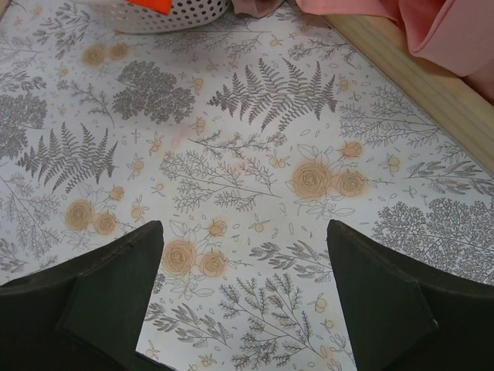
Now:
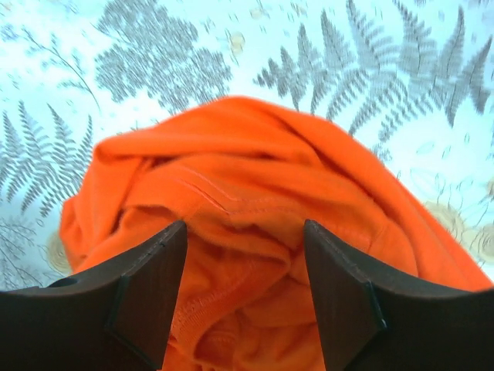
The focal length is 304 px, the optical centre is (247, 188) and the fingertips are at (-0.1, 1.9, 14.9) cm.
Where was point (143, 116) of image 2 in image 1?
[140, 126]
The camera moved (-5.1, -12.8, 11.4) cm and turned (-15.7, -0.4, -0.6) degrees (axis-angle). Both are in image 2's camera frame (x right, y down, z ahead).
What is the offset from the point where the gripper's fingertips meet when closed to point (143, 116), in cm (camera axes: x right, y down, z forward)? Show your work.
Match in image 1: (140, 126)
Lens distortion: small
Corrected for the turn = (140, 126) rotated by (15.7, 0.4, 0.6) degrees = (133, 31)
Shift in y = 31 - 116 = -85 px
Pixels from centre = 31 - 188 = -157 px
Depth = (focal length * move down - pixels from centre * move ahead) / shift = (304 * (-12.8) - (-157) * 11.4) / (-85) = (-3891.2 - (-1789.8)) / (-85) = -2101.4 / (-85) = 24.7 cm
Right of the camera = (x - centre x) * depth / focal length = (143 - 247) * 24.7 / 304 = -8.4 cm
Down from the camera = (y - centre y) * depth / focal length = (116 - 188) * 24.7 / 304 = -5.8 cm
Offset = (right, down, depth) - fingertips = (-8.4, -5.8, 24.7) - (-0.1, 1.9, 14.9) = (-8.3, -7.7, 9.8) cm
Between the fingers? no
